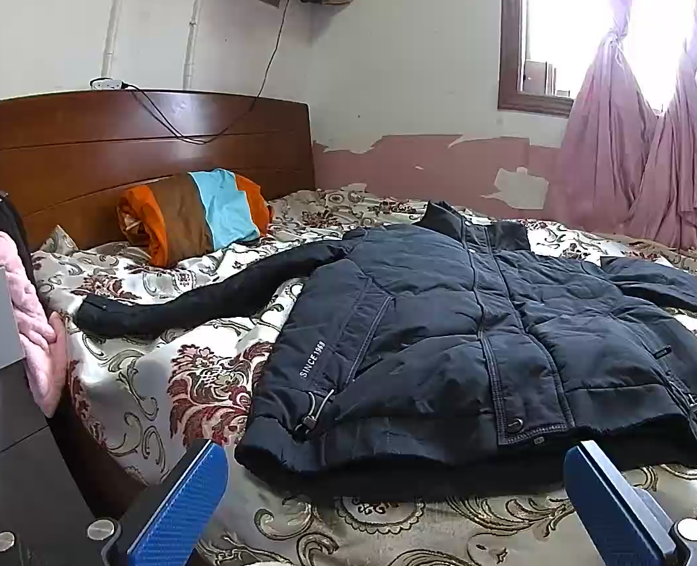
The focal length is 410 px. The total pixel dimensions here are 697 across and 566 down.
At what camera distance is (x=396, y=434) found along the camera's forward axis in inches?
10.91

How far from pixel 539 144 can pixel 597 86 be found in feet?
1.14

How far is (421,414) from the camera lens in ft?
0.94

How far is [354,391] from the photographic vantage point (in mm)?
318

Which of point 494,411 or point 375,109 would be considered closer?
point 494,411

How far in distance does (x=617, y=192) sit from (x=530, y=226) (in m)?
0.44

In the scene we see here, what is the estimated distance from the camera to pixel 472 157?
155.7 centimetres

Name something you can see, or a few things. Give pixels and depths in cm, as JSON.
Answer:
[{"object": "bed", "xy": [402, 555], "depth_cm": 23.8}, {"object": "wooden headboard", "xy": [138, 146], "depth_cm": 107.9}]

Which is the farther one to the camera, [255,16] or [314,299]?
[255,16]

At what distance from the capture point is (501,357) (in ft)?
1.07

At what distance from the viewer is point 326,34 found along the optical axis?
174.0 cm

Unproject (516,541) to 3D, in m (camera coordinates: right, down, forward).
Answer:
(0.117, 0.184, 0.229)

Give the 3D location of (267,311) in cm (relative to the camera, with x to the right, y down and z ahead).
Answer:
(-10.2, 3.5, 50.5)

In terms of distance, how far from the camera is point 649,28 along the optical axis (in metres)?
1.03

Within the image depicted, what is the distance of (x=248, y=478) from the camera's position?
0.944 ft

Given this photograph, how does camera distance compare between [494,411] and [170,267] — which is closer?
[494,411]

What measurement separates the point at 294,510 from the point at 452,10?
184.2 centimetres

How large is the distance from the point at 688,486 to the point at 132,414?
0.54 metres
